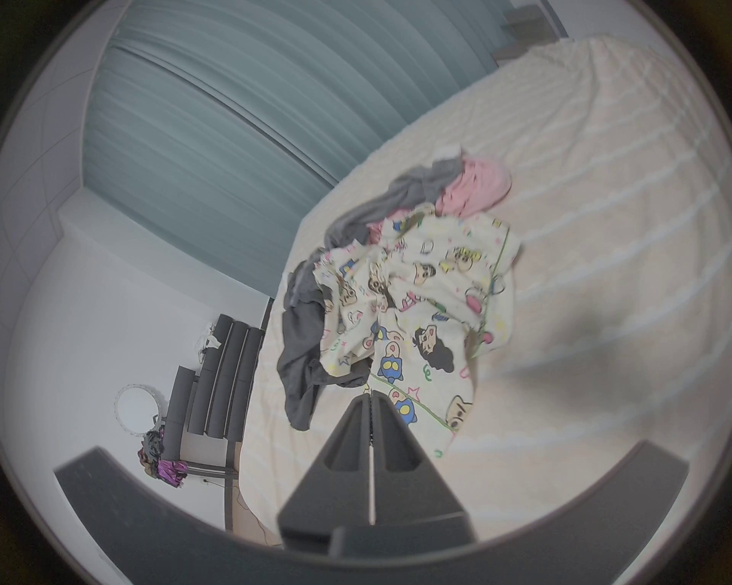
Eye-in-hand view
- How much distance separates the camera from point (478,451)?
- About 15.0 cm.
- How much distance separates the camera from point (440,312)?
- About 23.4 cm.
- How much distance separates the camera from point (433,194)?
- About 31.1 cm.
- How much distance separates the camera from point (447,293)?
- About 26.2 cm.
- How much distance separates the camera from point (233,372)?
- About 163.0 cm.
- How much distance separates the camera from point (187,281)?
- About 158.8 cm.
